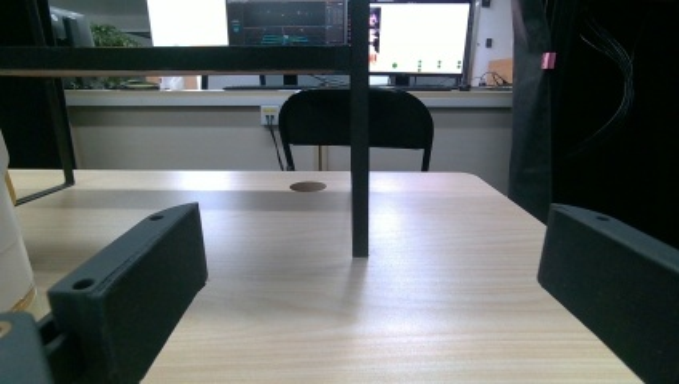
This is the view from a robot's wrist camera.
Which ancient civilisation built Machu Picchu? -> Machu Picchu was built by the Inca.
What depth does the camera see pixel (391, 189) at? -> about 0.483m
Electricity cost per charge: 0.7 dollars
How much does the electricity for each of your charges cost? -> 0.7 dollars
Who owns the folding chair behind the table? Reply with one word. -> Unknown
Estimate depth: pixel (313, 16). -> about 1.733m
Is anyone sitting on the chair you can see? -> No, the chair is empty.
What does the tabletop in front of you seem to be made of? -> Wood or wood-look laminate
